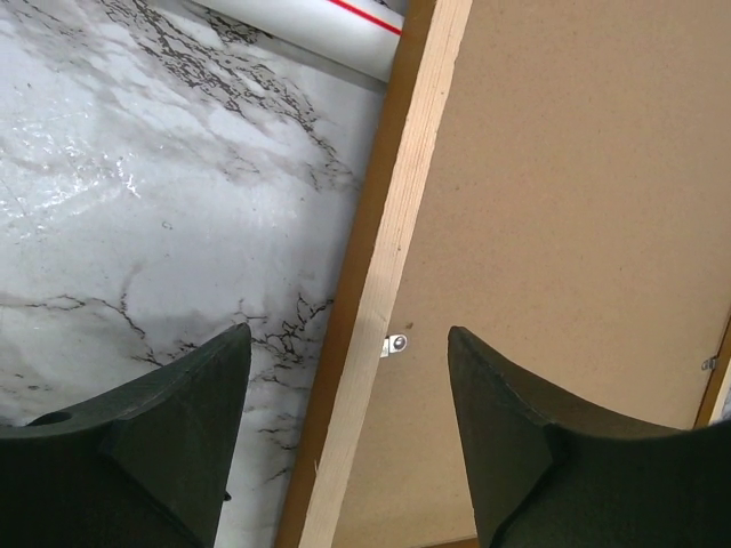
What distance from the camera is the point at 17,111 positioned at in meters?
0.136

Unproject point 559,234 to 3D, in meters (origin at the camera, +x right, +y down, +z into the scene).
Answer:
(0.092, -0.022, 0.217)

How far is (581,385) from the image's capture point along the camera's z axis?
0.257 meters

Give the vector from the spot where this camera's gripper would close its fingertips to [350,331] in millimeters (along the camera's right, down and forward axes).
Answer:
(0, 0, 13)

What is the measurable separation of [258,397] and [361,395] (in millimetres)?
46

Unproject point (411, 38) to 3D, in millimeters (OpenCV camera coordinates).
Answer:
(16, -89, 164)

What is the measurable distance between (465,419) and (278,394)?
0.303 feet

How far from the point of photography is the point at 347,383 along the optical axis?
16.4 cm

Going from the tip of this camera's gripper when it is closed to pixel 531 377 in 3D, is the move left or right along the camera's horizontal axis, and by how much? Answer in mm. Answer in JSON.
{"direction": "right", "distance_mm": 43}

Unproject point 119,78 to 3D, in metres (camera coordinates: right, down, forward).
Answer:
(-0.084, -0.068, 0.149)

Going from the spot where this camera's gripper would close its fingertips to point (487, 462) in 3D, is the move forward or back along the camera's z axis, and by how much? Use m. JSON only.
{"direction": "back", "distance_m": 0.047}

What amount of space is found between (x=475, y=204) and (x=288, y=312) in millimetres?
90

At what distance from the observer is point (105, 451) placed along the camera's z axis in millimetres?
67

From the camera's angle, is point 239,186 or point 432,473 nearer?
point 239,186

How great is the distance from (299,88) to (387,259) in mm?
80

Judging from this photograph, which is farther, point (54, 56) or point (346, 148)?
point (346, 148)

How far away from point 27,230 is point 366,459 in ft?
0.496

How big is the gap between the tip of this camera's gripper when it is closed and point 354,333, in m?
0.012

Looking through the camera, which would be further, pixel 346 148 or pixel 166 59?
pixel 346 148

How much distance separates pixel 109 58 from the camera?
14.7cm

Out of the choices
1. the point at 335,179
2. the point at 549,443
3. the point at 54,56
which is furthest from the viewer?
the point at 335,179

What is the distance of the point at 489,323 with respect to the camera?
210mm

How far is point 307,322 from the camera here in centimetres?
19.1

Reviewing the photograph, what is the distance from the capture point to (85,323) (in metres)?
0.150

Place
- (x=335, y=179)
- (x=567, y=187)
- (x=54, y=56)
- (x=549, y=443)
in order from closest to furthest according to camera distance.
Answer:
(x=549, y=443) → (x=54, y=56) → (x=335, y=179) → (x=567, y=187)

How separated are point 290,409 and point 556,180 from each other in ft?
0.523

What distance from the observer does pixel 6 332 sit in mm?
140
